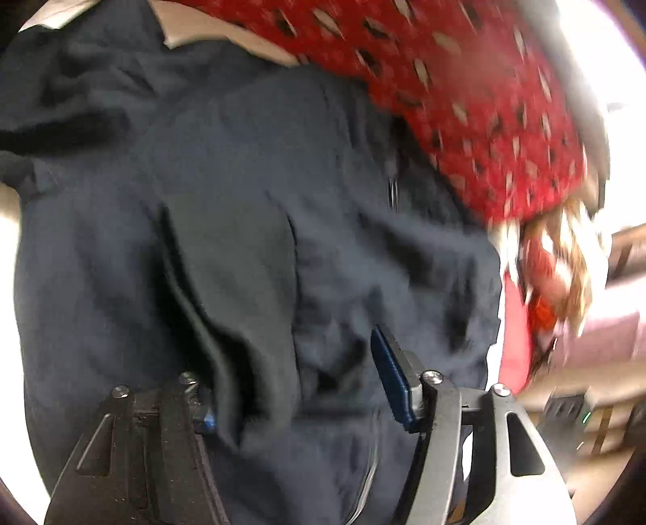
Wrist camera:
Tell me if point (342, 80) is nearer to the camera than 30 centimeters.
Yes
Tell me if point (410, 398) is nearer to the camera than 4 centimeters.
No
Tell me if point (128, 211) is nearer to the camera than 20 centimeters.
Yes
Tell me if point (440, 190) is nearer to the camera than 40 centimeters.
Yes
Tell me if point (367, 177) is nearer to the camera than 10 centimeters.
No
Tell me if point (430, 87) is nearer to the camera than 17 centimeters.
No
